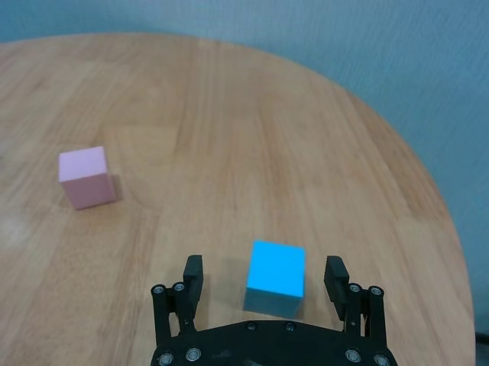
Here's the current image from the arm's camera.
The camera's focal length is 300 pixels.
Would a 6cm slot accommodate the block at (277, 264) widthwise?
Yes

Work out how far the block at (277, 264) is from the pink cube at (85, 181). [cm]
14cm

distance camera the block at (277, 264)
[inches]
7in

